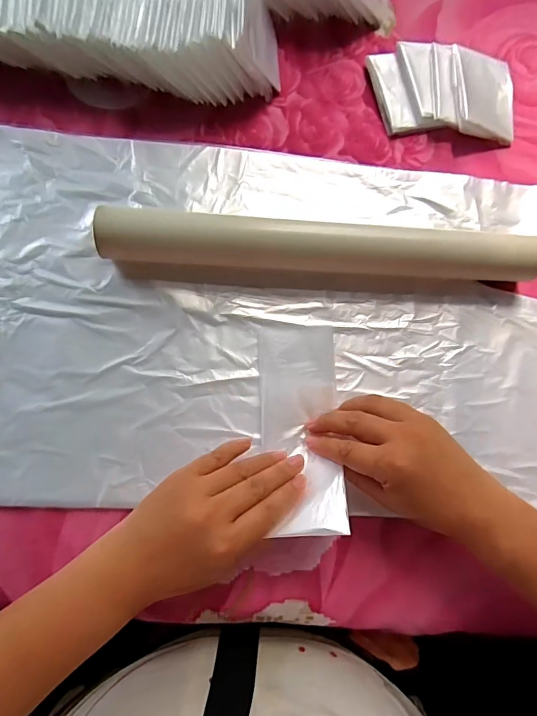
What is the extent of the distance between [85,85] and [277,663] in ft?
1.67

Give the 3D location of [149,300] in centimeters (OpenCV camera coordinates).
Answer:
(-9.6, -4.6, 33.6)

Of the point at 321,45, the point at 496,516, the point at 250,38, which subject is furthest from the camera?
the point at 321,45

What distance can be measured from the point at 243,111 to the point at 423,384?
0.957 feet

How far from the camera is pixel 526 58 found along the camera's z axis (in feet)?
1.34

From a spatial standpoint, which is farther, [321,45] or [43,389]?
[321,45]

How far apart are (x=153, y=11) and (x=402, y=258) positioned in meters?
0.28

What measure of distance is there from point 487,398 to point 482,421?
0.070 feet

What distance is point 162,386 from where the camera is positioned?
0.32 m

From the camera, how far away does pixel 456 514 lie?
25.5 cm

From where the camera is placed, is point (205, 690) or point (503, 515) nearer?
point (503, 515)

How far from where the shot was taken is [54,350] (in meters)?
0.33

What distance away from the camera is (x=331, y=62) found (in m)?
0.40

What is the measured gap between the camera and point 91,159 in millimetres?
357

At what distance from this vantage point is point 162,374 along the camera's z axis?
326 millimetres

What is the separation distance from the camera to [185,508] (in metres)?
0.24

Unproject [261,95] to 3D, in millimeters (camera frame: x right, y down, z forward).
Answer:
(-6, -238, 382)

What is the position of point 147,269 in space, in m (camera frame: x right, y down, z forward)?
(-0.096, -0.070, 0.330)

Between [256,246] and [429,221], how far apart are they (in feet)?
0.52

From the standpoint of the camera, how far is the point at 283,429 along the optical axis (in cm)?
31.9

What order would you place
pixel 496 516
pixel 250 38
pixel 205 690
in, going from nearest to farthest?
pixel 496 516 → pixel 205 690 → pixel 250 38

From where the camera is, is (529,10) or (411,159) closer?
(411,159)

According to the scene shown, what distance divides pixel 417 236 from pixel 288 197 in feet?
0.38
